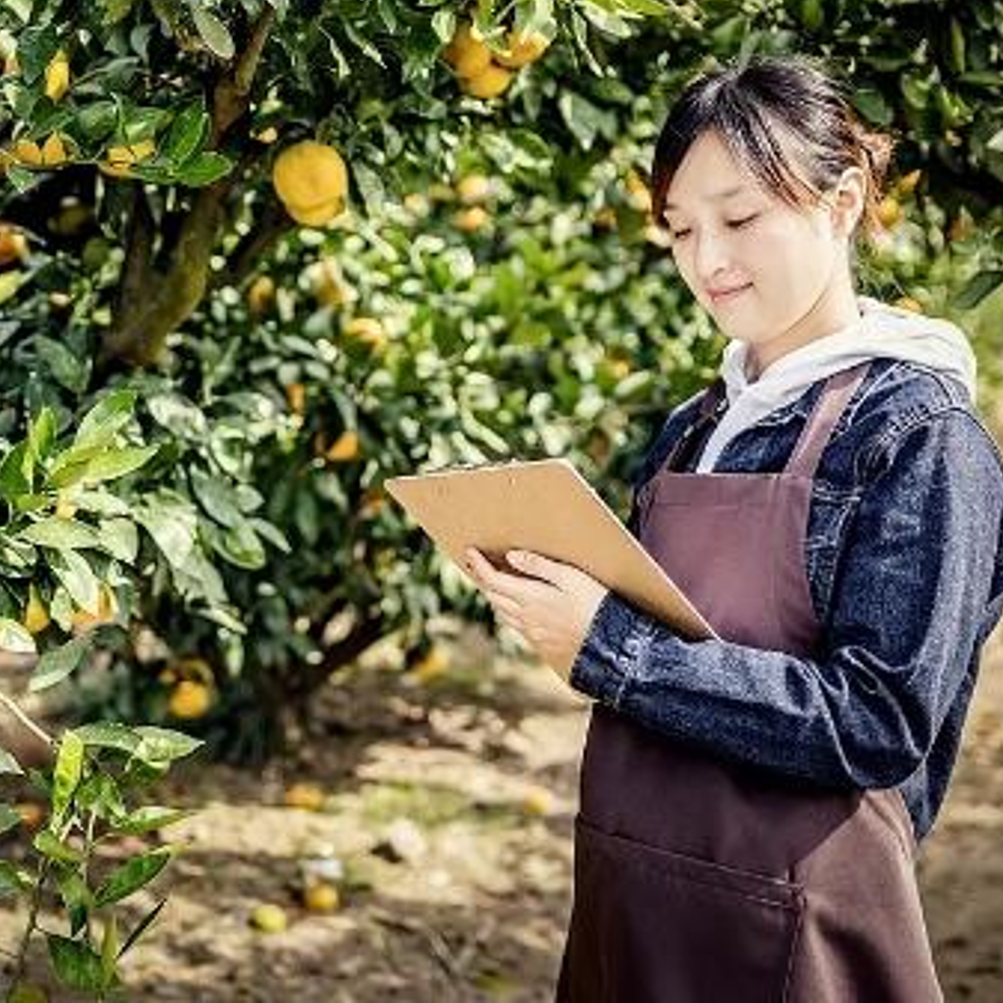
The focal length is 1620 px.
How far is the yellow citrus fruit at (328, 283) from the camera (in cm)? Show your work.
Opposite edges: (331, 259), (331, 308)
True size ≈ 9.4 cm
Size in the image = 308 - 259 = 49 px
Distance from the camera = focal length · true size / size in the image = 1620 · 9.4 / 49 = 310.8 cm
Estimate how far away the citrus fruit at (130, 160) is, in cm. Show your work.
Opposite edges: (100, 164), (154, 154)
True size ≈ 6.1 cm
Size in the image = √((154 - 100)² + (164 - 154)²) = 55 px
Distance from the camera = focal length · true size / size in the image = 1620 · 6.1 / 55 = 179.7 cm
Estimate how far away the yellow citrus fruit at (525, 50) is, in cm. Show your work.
Opposite edges: (496, 50), (547, 49)
True size ≈ 6.1 cm
Size in the image = √((547 - 496)² + (50 - 49)²) = 51 px
Distance from the camera = focal length · true size / size in the image = 1620 · 6.1 / 51 = 193.8 cm
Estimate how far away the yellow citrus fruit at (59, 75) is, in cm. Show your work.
Opposite edges: (59, 50), (59, 100)
True size ≈ 6.0 cm
Size in the image = 100 - 50 = 50 px
Distance from the camera = focal length · true size / size in the image = 1620 · 6.0 / 50 = 194.4 cm
